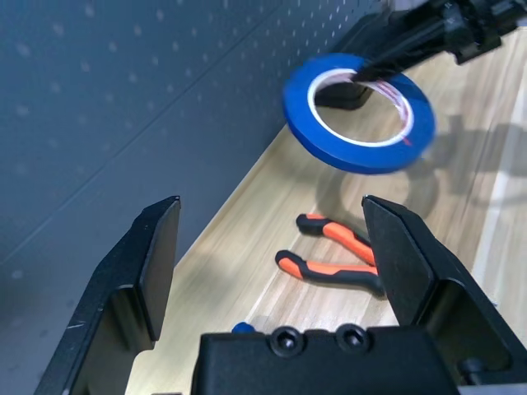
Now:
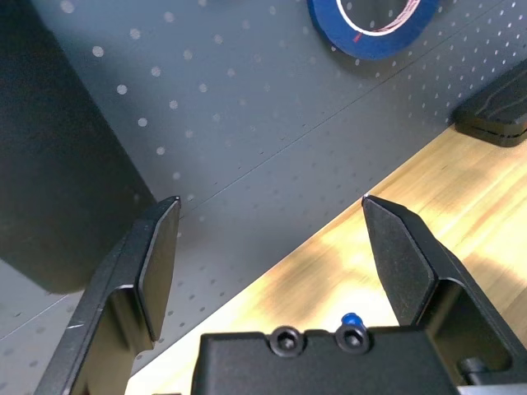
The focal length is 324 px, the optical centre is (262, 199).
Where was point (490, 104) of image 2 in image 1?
hidden
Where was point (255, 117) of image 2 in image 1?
[50, 137]
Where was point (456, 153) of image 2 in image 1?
hidden
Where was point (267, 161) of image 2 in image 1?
[89, 186]
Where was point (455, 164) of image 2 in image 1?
hidden
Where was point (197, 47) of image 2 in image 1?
out of view
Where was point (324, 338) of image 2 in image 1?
on the gripper
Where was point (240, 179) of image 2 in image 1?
[57, 216]
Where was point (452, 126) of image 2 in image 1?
hidden
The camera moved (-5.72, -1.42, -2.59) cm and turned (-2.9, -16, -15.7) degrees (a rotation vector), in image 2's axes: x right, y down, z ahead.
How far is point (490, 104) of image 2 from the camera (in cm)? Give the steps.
Match in image 1: hidden, so can't triangulate
Depth by eye ≈ 44.2 cm
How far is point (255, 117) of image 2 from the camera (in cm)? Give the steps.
Match in image 1: (50, 137)
Lens distortion: small
With the camera's turn undone = (50, 137) rotated by (2.9, 16, 15.7) degrees = (182, 90)
Parallax in x = 182 − 255 = -73 px
Pixels from centre = 182 − 262 = -80 px
Depth = (focal length × move right − pixels from centre × move ahead) ÷ parallax = (324 × (-5.72) − (-80) × (-2.59)) ÷ (-73) = (-1853.28 − 207.2) ÷ (-73) = -2060.48 ÷ (-73) = 28.2 cm
